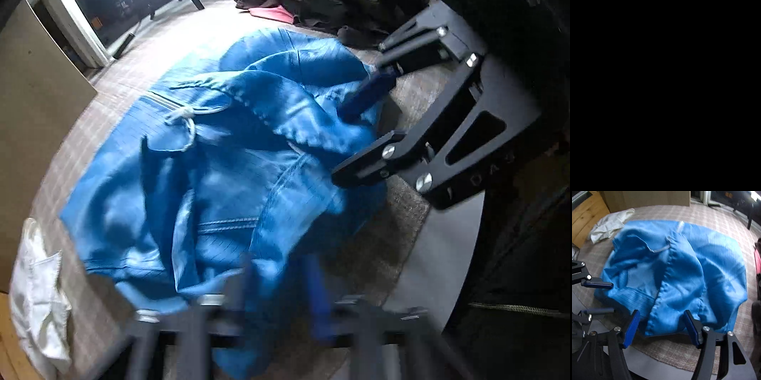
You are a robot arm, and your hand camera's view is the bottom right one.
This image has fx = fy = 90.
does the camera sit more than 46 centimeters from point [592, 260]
no
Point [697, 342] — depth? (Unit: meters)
0.063 meters
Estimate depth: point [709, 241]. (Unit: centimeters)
16.5 centimeters
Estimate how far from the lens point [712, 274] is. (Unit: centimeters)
14.3 centimeters
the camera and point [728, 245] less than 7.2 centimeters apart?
no
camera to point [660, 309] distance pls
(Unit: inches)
4.5 inches
